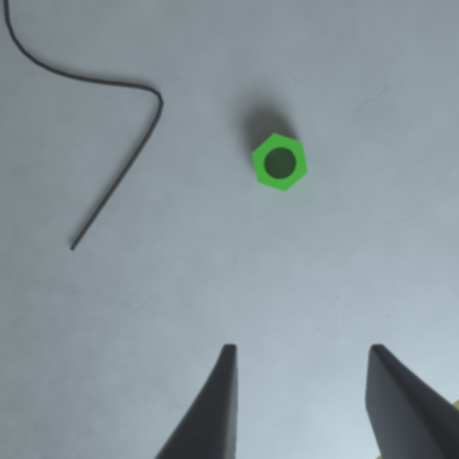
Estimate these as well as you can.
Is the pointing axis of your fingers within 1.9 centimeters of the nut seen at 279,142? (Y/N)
N
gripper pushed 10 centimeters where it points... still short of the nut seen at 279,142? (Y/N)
Y
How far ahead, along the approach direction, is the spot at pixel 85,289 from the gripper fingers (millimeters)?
250 millimeters
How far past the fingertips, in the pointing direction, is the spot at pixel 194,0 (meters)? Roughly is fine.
0.27 meters
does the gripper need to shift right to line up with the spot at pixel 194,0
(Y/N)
N
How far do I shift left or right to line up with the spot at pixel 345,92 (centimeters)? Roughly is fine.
right by 6 centimeters
